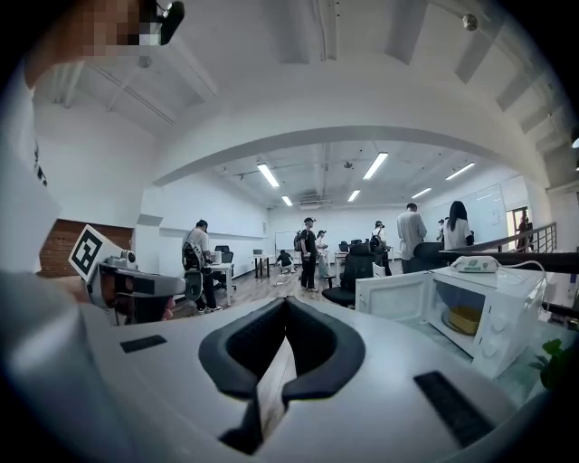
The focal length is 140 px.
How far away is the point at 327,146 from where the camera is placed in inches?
113.72

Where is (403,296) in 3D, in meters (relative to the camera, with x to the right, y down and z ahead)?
(0.498, 0.291, 0.450)

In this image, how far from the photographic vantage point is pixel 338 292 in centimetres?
173.1

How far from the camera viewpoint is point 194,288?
1.718m

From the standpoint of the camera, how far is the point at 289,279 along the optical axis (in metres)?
4.026

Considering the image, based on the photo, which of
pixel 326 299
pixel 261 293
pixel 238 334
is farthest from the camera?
pixel 261 293

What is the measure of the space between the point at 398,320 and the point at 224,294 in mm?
3228

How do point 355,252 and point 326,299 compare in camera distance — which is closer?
point 355,252

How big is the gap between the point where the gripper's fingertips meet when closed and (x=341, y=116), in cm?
153.6

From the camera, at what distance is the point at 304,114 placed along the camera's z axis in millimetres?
1108

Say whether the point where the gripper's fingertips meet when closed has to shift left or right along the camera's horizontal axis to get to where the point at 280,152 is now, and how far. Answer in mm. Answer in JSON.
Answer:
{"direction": "left", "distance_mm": 192}

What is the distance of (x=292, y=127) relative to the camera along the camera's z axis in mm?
1123

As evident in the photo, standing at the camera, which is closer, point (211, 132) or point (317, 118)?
point (317, 118)

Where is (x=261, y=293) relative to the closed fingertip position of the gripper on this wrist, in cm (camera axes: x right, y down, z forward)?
(-60.9, 146.8, 290.6)

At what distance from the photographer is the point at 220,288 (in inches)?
121.10

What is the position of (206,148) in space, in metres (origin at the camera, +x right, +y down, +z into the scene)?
(-0.951, -0.936, 1.330)

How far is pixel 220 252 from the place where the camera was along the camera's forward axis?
2730 mm

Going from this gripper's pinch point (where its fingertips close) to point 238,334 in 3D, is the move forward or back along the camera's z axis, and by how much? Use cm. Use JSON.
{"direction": "back", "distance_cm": 5.1}

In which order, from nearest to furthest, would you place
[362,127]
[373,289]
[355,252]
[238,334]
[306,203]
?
1. [238,334]
2. [373,289]
3. [362,127]
4. [355,252]
5. [306,203]

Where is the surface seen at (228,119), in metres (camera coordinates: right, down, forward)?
(-0.712, -1.302, 1.305)

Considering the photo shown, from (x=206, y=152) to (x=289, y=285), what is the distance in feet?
11.222

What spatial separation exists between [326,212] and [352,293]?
423.2 centimetres

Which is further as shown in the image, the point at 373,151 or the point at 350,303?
the point at 373,151

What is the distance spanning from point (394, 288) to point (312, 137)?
4.490ft

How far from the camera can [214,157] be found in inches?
54.15

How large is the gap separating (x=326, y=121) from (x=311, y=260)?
2.670m

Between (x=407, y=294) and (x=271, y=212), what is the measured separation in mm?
5650
